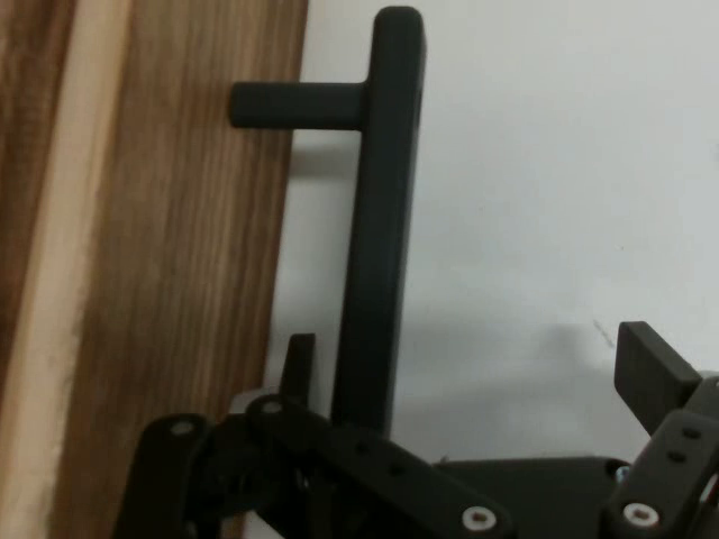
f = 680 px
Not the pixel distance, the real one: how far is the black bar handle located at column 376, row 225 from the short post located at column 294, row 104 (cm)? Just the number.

4.1

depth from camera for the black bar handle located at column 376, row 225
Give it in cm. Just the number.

17.3

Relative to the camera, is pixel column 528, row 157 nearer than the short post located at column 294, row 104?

No

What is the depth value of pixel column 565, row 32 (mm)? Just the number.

240

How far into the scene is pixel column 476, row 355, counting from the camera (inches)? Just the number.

9.0

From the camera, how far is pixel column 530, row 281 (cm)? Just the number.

22.9

